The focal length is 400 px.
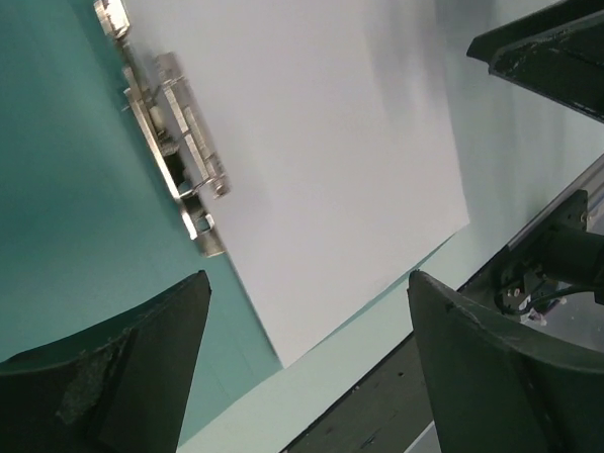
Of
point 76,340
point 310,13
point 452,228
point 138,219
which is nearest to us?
point 76,340

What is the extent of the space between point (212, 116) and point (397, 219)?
0.167 metres

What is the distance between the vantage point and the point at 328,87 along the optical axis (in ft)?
0.818

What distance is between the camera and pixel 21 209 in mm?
173

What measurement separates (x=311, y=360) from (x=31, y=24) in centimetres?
25.1

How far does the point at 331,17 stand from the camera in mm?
241

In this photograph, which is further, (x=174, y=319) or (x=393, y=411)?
(x=393, y=411)

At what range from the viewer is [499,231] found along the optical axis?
0.407m

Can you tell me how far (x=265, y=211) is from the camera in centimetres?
24.2

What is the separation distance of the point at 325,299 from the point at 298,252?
0.047 m

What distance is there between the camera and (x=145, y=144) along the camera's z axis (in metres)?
0.196

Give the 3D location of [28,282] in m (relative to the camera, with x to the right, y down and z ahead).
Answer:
(-0.123, 0.025, 0.179)

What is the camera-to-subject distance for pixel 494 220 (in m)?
0.398

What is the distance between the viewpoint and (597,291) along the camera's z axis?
408 mm

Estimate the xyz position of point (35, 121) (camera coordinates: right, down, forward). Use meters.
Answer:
(-0.113, -0.044, 0.169)

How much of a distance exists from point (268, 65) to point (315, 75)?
3.3cm

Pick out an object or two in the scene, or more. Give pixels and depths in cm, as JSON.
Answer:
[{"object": "folder", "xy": [56, 190], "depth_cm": 17.8}, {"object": "metal clip", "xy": [172, 140], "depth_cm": 19.5}]

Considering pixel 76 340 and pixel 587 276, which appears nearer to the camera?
pixel 76 340
